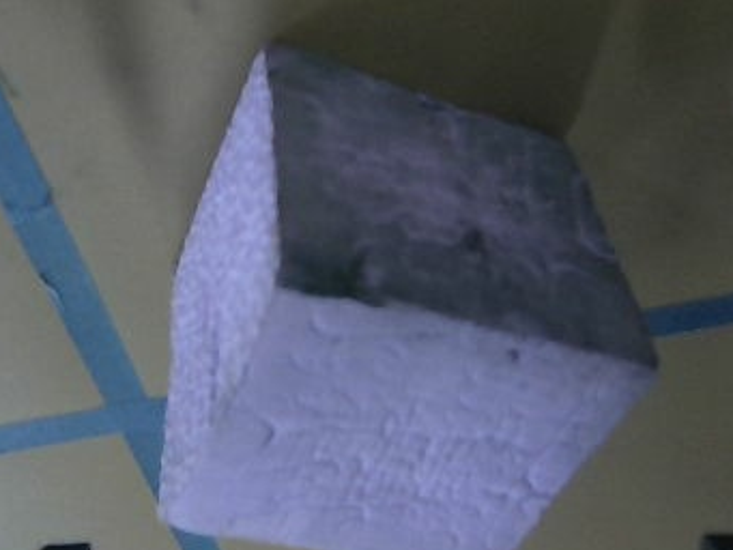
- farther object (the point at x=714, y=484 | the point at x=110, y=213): The point at x=714, y=484
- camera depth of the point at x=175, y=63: 6.7 inches
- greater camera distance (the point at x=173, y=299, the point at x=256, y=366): The point at x=173, y=299
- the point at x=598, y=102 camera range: 7.3 inches
